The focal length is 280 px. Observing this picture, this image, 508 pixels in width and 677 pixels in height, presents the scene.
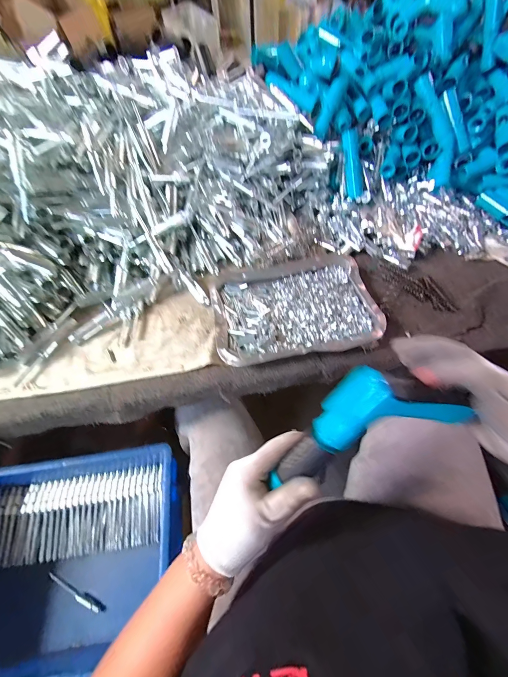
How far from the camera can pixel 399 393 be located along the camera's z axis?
9.19 inches

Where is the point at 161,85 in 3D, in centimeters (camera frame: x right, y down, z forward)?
(-19.3, -52.7, 58.5)

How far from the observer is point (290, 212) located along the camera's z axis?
62.9 centimetres

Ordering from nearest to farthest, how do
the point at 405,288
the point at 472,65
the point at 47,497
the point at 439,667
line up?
the point at 439,667
the point at 405,288
the point at 47,497
the point at 472,65

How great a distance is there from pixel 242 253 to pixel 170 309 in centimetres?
18.3

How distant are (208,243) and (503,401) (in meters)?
0.506

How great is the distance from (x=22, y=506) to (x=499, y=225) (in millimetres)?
1070

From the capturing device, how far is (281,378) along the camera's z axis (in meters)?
0.416

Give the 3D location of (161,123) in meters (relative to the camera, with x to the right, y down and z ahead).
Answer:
(-0.184, -0.430, 0.562)

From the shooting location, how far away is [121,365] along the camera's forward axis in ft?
1.414

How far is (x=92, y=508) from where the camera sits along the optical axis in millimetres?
549

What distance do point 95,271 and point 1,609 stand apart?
0.599 m

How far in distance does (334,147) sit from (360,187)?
101 mm

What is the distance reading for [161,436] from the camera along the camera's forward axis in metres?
0.762

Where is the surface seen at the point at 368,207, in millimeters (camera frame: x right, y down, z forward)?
(250, -286, 613)

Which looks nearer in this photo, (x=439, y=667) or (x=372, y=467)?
(x=439, y=667)

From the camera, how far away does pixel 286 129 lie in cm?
55.6

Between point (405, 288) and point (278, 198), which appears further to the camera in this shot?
point (278, 198)

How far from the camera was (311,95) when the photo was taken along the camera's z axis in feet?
1.916

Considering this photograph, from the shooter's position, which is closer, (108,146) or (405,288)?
(405,288)

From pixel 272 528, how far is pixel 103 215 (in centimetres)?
58.7

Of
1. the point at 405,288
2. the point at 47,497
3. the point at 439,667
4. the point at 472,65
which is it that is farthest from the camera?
the point at 472,65

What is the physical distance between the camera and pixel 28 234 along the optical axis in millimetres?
500
